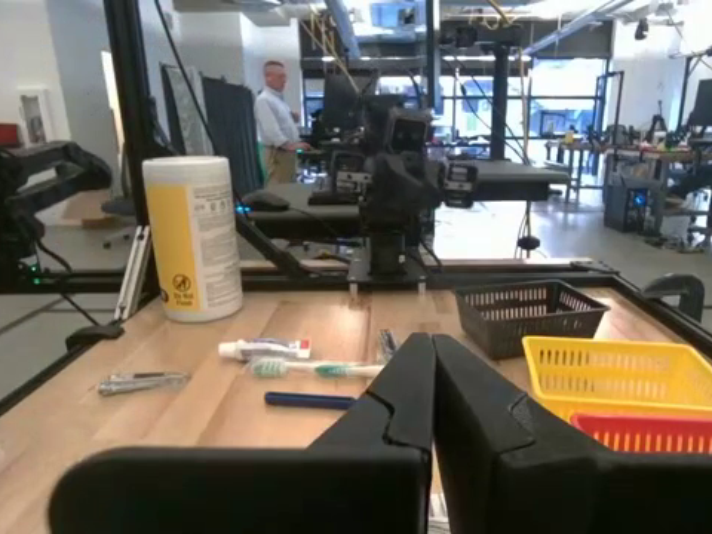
At full length, the yellow tub measures close to 213 mm.
From the viewpoint of this photo, the yellow tub is 606 mm away.
